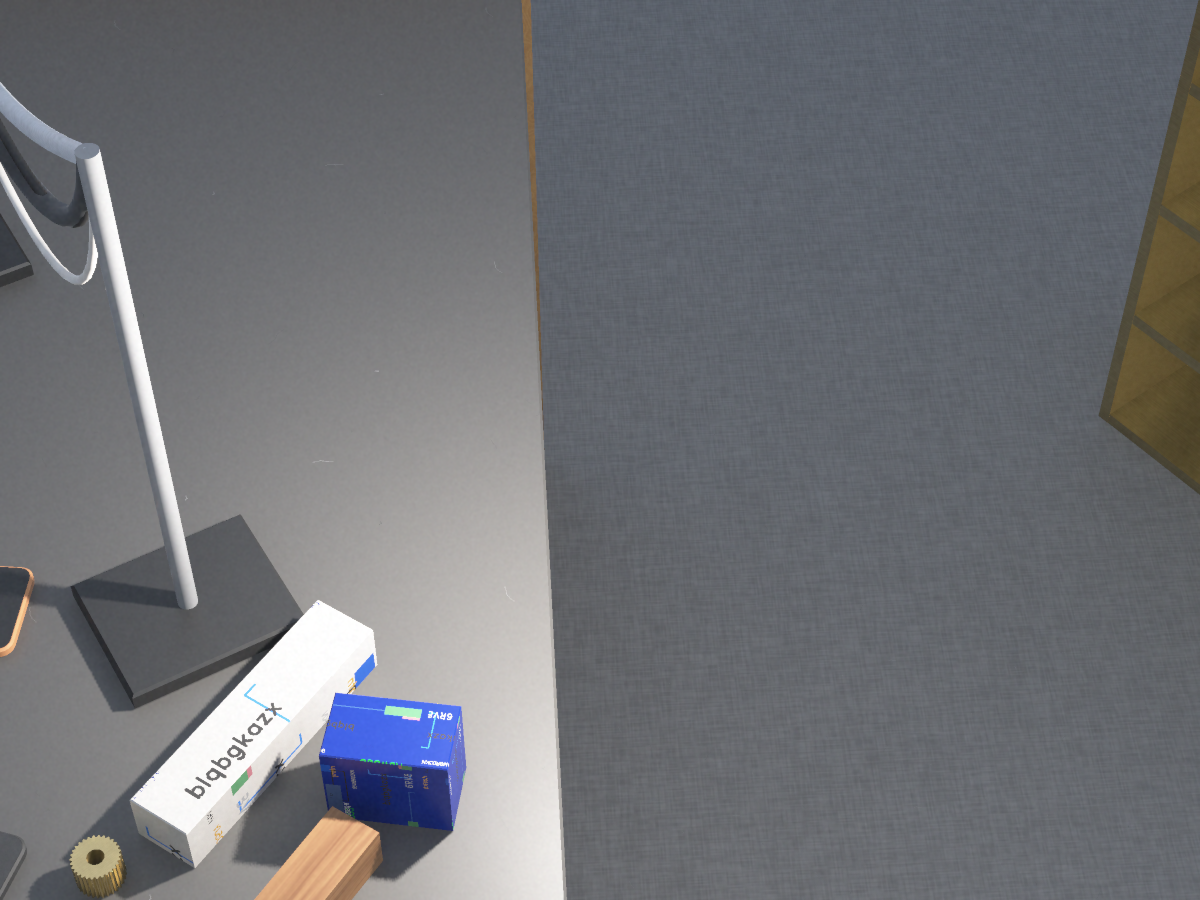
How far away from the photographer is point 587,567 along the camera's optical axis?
256.8 cm

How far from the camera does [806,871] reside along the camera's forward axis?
7.552 ft

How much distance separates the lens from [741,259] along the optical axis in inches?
114.44

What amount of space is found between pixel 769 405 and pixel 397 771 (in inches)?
56.05

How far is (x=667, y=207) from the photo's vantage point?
117.07 inches

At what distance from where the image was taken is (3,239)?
5.768 feet

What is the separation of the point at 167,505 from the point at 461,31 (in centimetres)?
67.3

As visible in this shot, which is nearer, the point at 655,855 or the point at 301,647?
the point at 301,647

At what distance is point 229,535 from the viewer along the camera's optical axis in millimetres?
1558

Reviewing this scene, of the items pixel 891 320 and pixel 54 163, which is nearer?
pixel 54 163

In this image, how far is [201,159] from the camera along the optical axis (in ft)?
6.048

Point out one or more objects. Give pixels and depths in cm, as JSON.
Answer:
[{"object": "gear", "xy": [98, 866], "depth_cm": 137.3}]

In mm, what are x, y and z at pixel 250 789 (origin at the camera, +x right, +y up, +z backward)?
(-220, -214, -1418)

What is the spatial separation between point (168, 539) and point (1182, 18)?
2.209 metres

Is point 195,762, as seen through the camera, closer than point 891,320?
Yes

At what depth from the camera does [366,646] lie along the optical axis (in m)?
1.475

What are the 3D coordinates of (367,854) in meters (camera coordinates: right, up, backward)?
(-0.142, -0.247, -1.376)

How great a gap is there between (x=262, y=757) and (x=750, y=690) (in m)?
1.108
